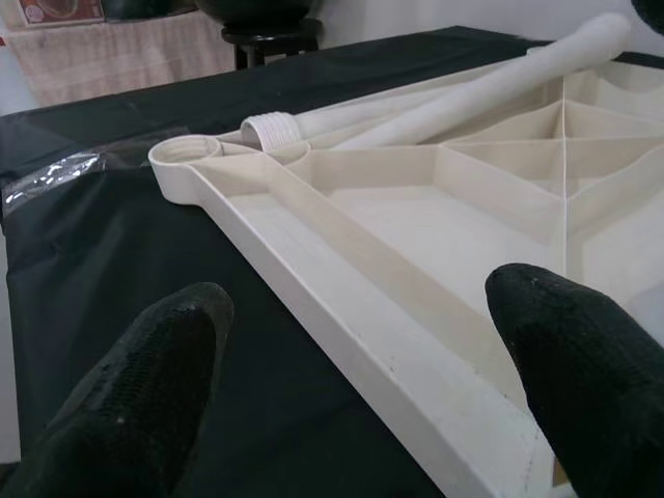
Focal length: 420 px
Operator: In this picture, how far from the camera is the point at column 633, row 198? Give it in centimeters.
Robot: The depth is 26.5 centimeters.
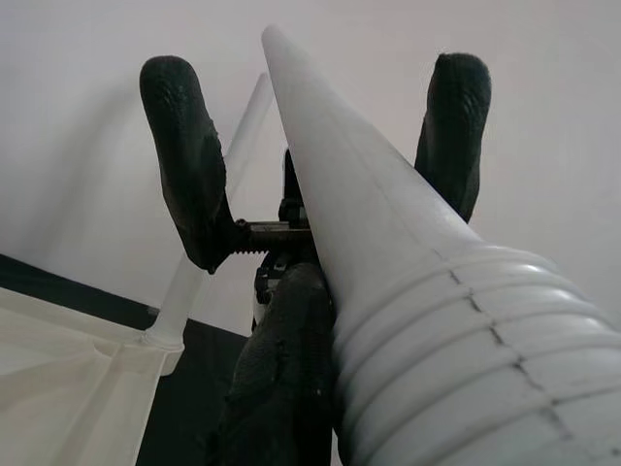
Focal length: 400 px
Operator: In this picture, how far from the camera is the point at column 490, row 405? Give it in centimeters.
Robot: The depth is 6.1 centimeters.
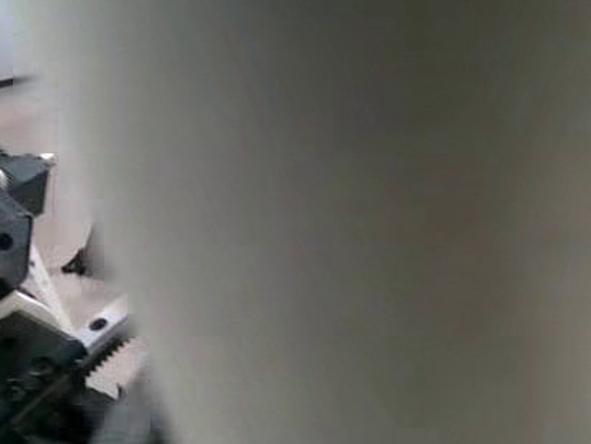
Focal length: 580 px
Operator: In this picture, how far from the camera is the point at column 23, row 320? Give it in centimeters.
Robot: The depth is 16.6 centimeters.
